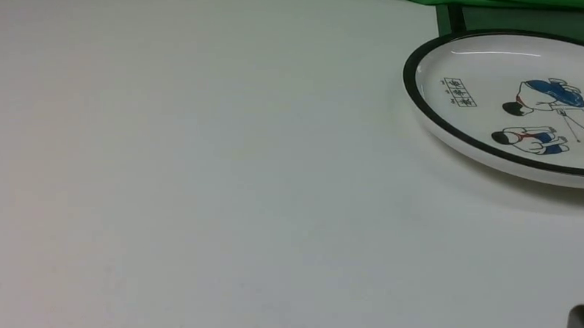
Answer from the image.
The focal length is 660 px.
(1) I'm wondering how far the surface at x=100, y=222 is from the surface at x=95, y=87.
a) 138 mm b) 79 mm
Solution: a)
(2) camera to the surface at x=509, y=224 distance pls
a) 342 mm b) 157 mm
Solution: a)
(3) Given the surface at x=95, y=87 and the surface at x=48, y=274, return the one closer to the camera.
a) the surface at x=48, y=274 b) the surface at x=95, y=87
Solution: a)
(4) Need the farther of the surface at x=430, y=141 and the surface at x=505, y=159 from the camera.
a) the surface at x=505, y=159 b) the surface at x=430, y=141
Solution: b)
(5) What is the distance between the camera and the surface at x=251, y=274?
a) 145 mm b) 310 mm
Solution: b)
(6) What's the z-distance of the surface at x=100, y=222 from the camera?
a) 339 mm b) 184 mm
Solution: a)
